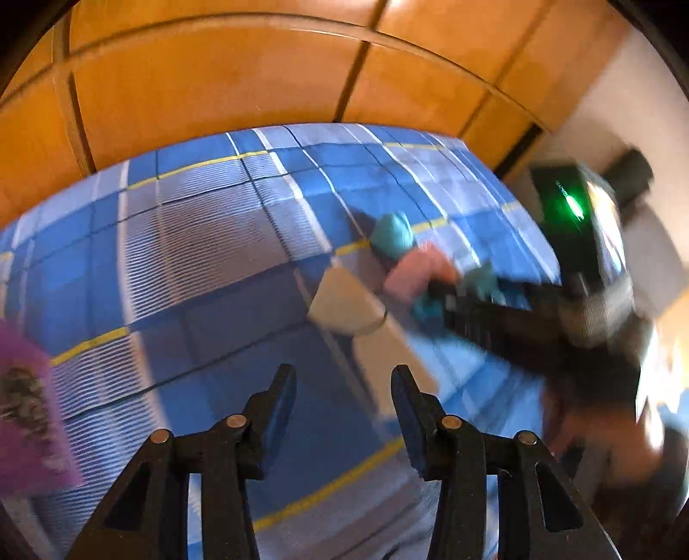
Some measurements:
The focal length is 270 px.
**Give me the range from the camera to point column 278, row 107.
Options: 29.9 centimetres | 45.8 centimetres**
29.9 centimetres

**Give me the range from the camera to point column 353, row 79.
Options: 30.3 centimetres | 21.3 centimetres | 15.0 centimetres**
30.3 centimetres

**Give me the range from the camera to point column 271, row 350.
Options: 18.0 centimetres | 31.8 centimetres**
18.0 centimetres

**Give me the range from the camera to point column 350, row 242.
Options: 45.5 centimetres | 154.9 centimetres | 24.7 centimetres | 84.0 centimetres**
24.7 centimetres

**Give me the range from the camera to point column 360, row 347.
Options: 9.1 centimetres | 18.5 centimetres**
18.5 centimetres

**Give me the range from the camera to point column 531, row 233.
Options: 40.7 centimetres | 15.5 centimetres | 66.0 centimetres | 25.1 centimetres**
40.7 centimetres

